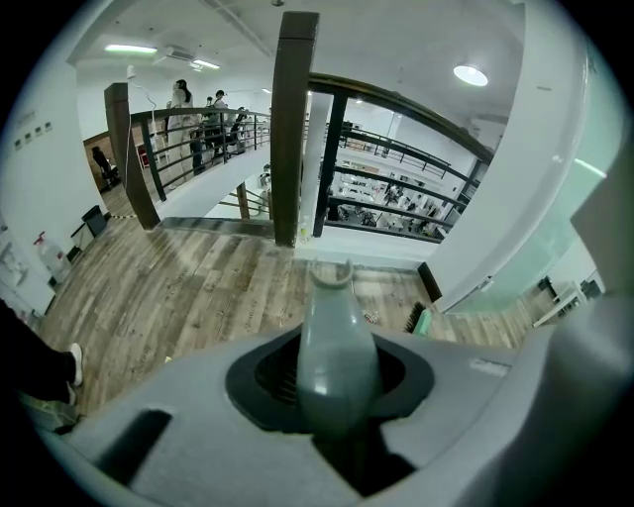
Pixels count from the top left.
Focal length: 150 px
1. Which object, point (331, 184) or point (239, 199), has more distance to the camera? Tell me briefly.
Of the pair point (331, 184) and point (239, 199), the one farther out is point (239, 199).
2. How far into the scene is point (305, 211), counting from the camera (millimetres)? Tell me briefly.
Point (305, 211) sits 1061 mm from the camera.
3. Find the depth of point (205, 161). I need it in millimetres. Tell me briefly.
Point (205, 161) is at a depth of 2137 mm.
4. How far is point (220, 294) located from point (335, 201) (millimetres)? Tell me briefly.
Between point (220, 294) and point (335, 201), the distance is 896 mm.
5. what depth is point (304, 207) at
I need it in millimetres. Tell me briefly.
Along the camera's viewing axis, point (304, 207) is 1057 mm out.
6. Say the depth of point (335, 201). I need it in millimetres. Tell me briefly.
Point (335, 201) lies at roughly 907 mm from the camera.
